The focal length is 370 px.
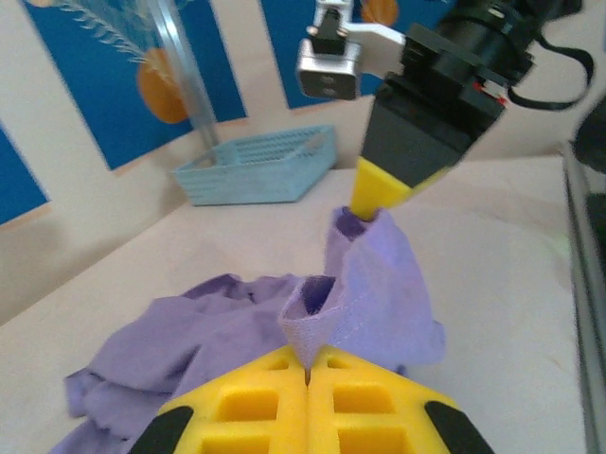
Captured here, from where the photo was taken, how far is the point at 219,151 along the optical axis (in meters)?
0.880

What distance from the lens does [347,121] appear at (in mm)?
755

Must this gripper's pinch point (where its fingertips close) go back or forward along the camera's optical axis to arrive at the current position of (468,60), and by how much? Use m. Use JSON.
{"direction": "forward", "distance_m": 0.095}

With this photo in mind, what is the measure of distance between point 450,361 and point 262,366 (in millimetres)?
262

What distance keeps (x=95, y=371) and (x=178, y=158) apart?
23.59 inches

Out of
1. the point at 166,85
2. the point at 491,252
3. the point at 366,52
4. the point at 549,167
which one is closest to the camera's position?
the point at 366,52

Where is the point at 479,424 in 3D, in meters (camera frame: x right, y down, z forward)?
(0.118, 0.133, 0.248)

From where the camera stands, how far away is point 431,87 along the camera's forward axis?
205 millimetres

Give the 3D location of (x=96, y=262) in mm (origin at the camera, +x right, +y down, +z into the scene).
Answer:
(-386, 67, 687)

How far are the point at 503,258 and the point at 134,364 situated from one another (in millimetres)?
370

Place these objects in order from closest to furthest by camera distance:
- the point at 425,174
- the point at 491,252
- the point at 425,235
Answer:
the point at 425,174 → the point at 491,252 → the point at 425,235

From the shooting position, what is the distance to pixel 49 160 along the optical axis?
2.038 feet

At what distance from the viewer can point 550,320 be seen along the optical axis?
12.02 inches

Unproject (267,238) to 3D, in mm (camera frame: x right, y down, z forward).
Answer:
(-55, 19, 570)

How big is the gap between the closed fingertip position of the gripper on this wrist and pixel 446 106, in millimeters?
174

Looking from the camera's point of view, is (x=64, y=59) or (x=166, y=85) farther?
(x=166, y=85)

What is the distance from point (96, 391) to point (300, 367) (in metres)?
0.329

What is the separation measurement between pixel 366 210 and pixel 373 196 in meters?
0.011

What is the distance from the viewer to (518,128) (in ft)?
2.046

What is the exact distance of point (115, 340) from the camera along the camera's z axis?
0.353 meters

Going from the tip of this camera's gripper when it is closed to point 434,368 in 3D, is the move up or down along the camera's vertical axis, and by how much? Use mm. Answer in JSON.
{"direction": "down", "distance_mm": 78}

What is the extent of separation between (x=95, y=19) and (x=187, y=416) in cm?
84.1

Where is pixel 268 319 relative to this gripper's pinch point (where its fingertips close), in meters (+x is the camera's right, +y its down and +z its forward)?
(-0.030, 0.041, 0.210)

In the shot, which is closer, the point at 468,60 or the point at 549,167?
the point at 468,60

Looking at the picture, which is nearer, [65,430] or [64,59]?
[65,430]

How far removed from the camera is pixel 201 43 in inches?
32.11

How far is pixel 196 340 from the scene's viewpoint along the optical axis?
0.302m
